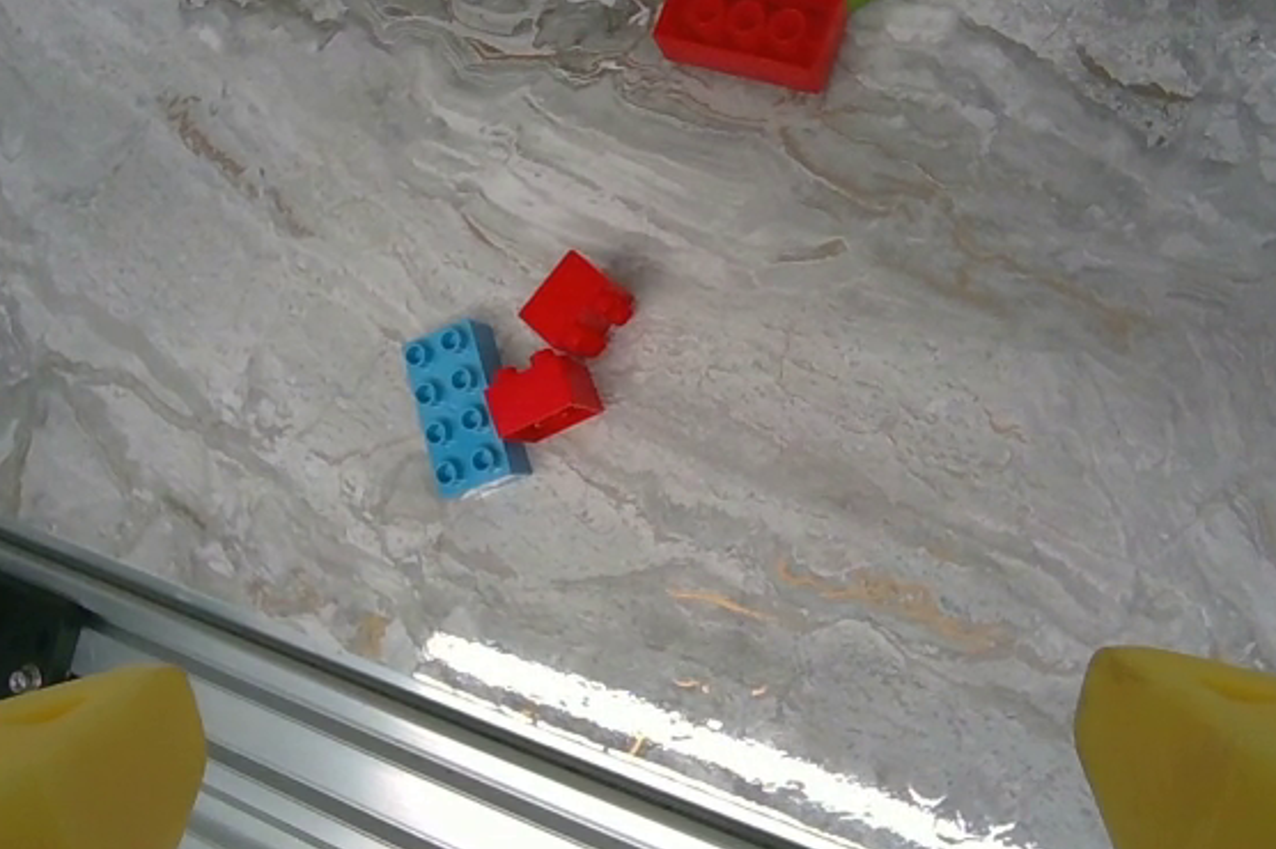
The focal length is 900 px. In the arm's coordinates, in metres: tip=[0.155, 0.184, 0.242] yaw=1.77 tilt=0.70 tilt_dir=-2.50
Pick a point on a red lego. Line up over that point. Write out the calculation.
Red lego: at (735, 21)
Going straight down, the gripper lands at: (865, 579)
Offset right in the image ≈ -0.030 m
Offset up in the image ≈ 0.199 m
Image right, in the arm's axes = (cos(yaw), sin(yaw)) = (cos(1.77), sin(1.77)) = (-0.198, 0.980)
Image up, in the arm's axes = (-sin(yaw), cos(yaw)) = (-0.980, -0.198)
Move = offset right × image right + offset up × image up = -0.030 × (-0.198, 0.980) + 0.199 × (-0.980, -0.198) = (-0.189, -0.069) m
New position = tip + move = (0.155, 0.184) + (-0.189, -0.069) = (-0.034, 0.115) m
Length of the move = √((-0.189)² + (-0.069)²) = 0.201 m
Lined up before the move (within 0.02 m)? 0.201 ≥ 0.02, so no
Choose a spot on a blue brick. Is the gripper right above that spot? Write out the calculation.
Blue brick: at (450, 361)
Going straight down, the gripper lands at: (865, 579)
Offset right in the image ≈ -0.148 m
Offset up in the image ≈ 0.083 m
Image right, in the arm's axes = (cos(yaw), sin(yaw)) = (cos(1.77), sin(1.77)) = (-0.198, 0.980)
Image up, in the arm's axes = (-sin(yaw), cos(yaw)) = (-0.980, -0.198)
Move = offset right × image right + offset up × image up = -0.148 × (-0.198, 0.980) + 0.083 × (-0.980, -0.198) = (-0.052, -0.161) m
New position = tip + move = (0.155, 0.184) + (-0.052, -0.161) = (0.103, 0.023) m
Length of the move = √((-0.052)² + (-0.161)²) = 0.169 m
Lined up (within 0.02 m)? 0.169 ≥ 0.02, so no
